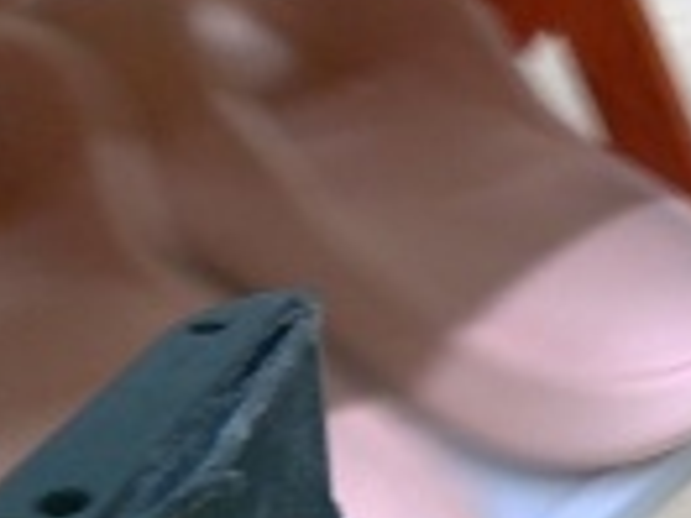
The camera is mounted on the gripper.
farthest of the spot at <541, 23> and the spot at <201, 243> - The spot at <541, 23>.
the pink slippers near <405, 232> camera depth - 267 mm.
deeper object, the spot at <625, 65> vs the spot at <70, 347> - The spot at <625, 65>.
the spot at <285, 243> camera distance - 266 mm.
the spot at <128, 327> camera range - 247 mm.
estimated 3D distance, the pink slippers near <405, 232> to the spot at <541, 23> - 92 mm.
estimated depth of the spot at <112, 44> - 271 mm.
